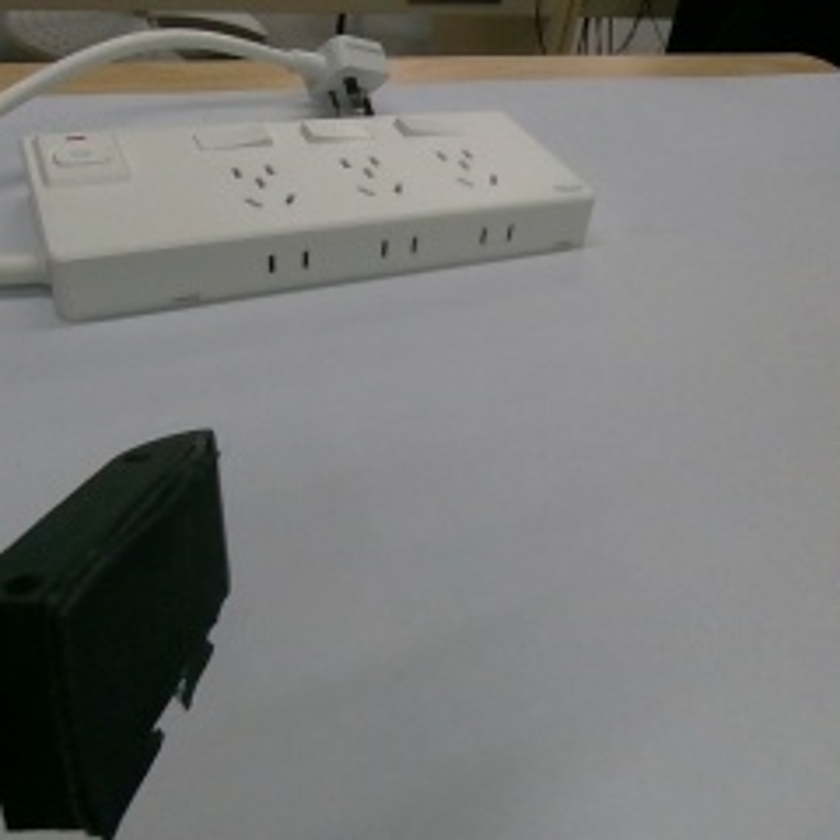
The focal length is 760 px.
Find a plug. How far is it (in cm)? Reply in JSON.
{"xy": [348, 75], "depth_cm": 37.5}
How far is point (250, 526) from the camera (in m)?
0.202
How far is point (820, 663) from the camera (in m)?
0.199
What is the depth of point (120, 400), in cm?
22.7
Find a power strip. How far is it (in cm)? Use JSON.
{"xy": [194, 218], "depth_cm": 26.0}
